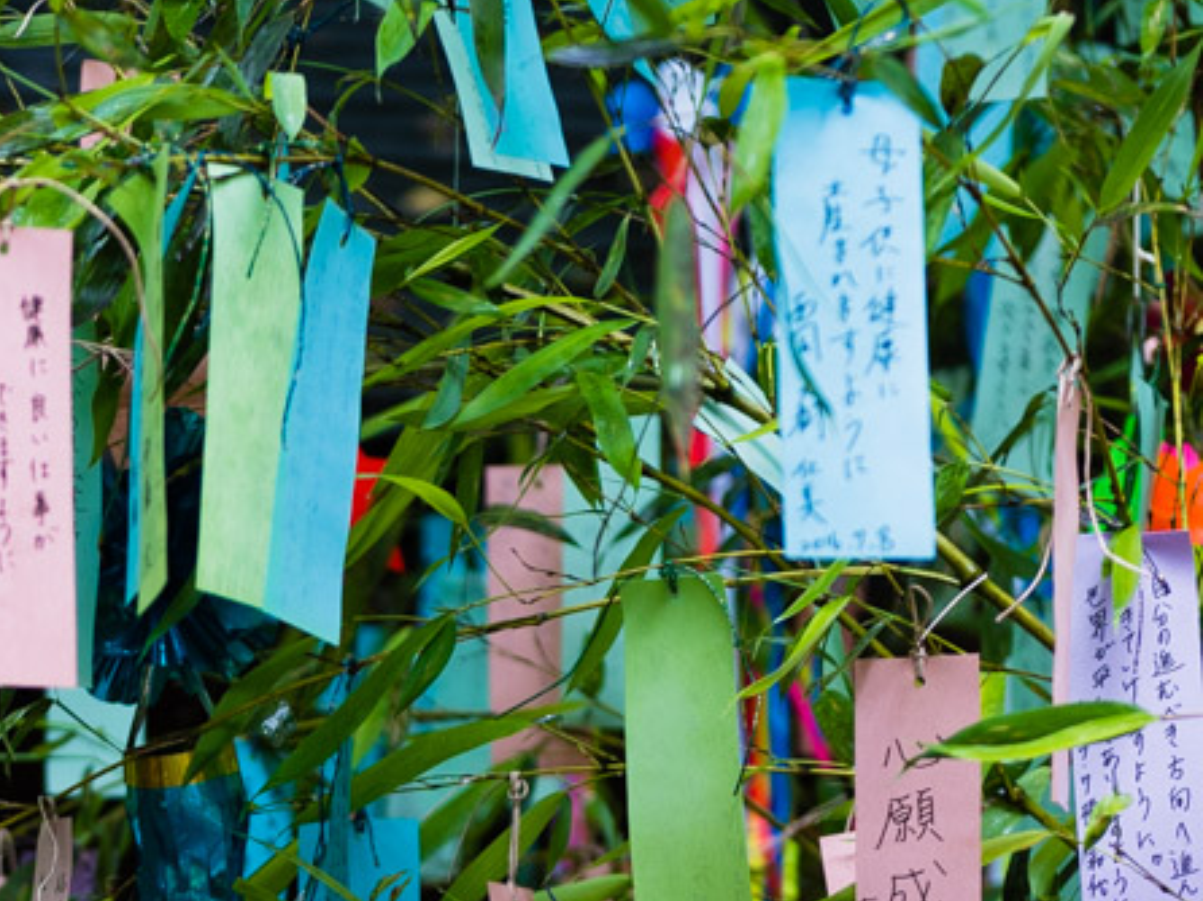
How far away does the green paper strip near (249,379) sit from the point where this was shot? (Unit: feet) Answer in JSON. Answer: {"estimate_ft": 6}
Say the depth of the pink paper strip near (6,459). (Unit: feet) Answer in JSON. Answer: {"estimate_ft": 6}
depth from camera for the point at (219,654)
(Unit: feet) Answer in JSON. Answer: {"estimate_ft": 6}
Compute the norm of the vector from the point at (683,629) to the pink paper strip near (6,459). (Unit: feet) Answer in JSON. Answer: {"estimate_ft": 1}
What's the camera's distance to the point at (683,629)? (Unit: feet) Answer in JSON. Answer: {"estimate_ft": 6}
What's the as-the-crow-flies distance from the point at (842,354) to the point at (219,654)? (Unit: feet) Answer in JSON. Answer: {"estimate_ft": 1}
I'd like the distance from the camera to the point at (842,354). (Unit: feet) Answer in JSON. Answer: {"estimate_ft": 5}
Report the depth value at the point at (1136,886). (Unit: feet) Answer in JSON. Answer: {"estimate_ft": 6}
